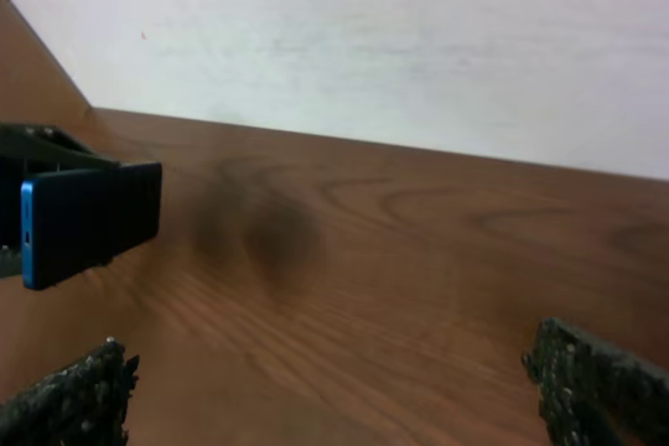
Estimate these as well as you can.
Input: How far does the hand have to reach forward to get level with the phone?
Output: approximately 0.192 m
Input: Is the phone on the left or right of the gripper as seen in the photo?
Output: left
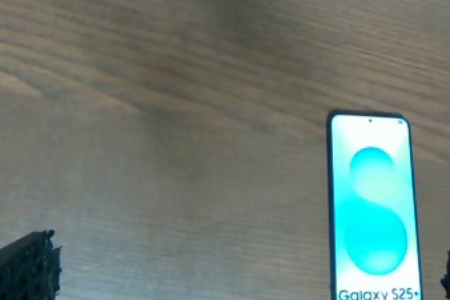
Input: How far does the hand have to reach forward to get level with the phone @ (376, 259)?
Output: approximately 0.184 m
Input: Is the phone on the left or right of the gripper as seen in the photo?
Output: right
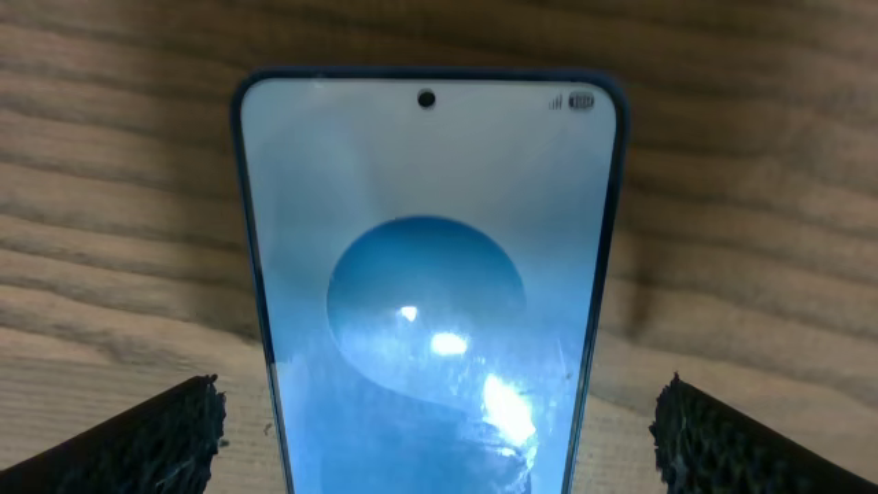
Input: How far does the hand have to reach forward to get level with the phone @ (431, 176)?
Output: approximately 0.016 m
